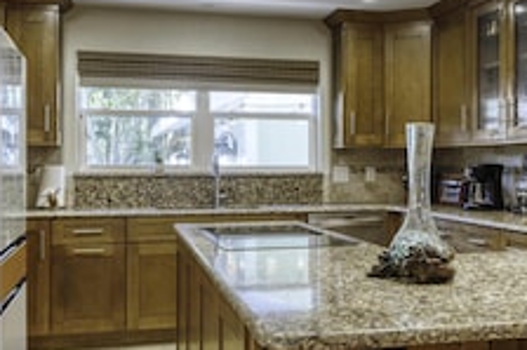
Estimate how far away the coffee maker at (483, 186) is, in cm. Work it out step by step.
Endpoints: (485, 163), (485, 209)
Real span ≈ 33.2 cm
Apparent span = 209 - 163 = 46 px
Focal length ≈ 710 px
Depth = focal length * real span / apparent span = 710 * 33.2 / 46 = 512.4 cm
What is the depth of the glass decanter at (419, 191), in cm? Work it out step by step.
Endpoints: (415, 121), (420, 251)
Real span ≈ 34.5 cm
Apparent span = sqrt((420 - 415)^2 + (251 - 121)^2) = 130 px
Depth = focal length * real span / apparent span = 710 * 34.5 / 130 = 188.4 cm
